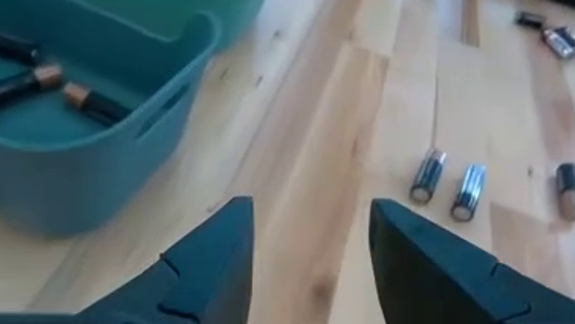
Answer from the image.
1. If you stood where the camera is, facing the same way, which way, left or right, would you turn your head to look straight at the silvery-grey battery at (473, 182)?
right
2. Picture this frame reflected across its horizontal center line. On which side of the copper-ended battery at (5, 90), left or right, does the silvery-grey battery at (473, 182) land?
right
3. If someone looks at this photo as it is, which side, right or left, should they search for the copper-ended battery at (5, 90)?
left
